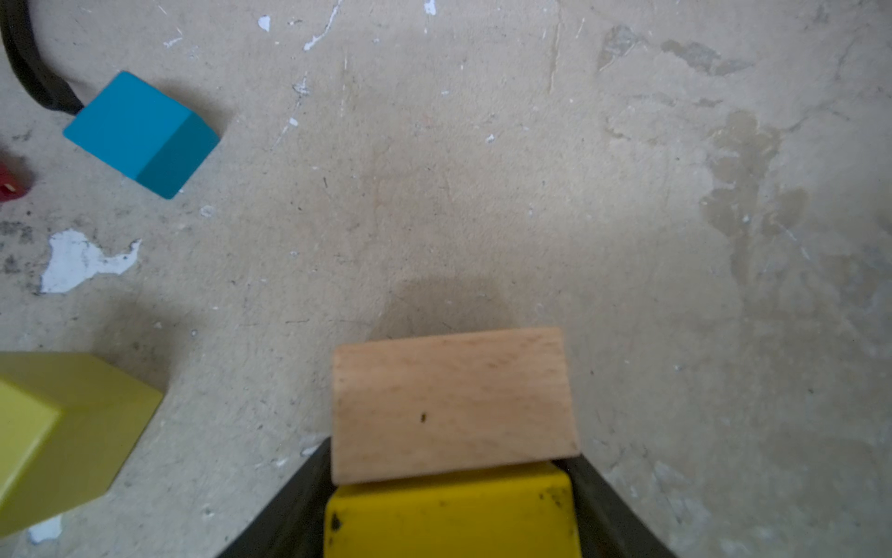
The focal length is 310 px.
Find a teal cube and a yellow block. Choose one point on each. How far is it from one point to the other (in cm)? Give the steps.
Teal cube: at (150, 138), depth: about 10.3 cm
Yellow block: at (503, 510), depth: about 7.0 cm
Difference in the image plane: about 14.3 cm
Depth difference = 10.3 - 7.0 = 3.3 cm
Straight-line distance = sqrt(difference in the image plane^2 + depth difference^2) = sqrt(14.3^2 + 3.3^2) = 14.7 cm
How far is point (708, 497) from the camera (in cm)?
10.3
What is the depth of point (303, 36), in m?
0.133
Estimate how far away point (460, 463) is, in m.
0.074
